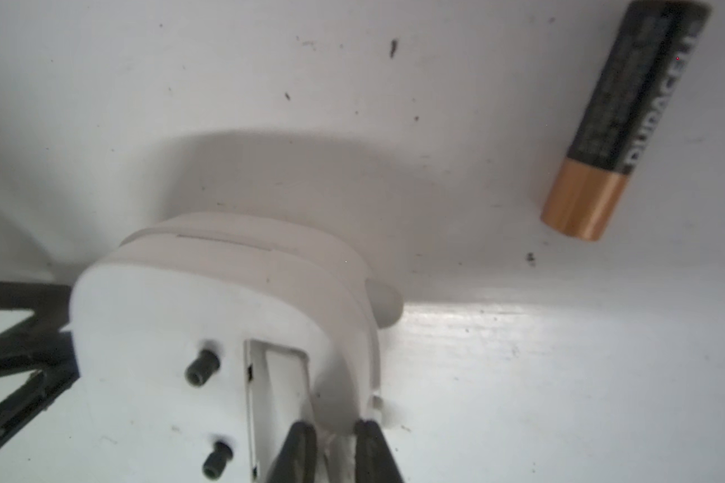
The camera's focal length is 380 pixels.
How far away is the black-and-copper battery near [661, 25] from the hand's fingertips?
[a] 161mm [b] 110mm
[b]
